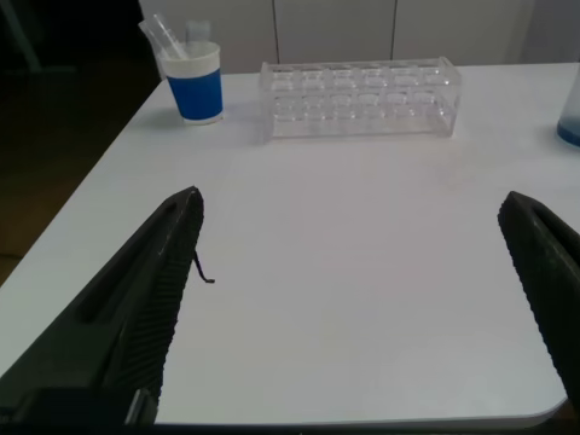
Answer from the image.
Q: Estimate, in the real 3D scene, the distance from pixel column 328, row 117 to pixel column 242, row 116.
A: ~13.6 centimeters
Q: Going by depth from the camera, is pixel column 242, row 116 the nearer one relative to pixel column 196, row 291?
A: No
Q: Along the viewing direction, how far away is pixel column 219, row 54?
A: ~50.4 centimeters
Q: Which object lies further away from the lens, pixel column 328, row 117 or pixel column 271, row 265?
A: Pixel column 328, row 117
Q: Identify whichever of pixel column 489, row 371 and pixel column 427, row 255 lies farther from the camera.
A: Pixel column 427, row 255
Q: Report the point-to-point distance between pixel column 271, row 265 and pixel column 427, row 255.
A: ~13.4 centimeters
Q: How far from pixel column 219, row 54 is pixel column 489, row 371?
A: ~45.9 centimeters
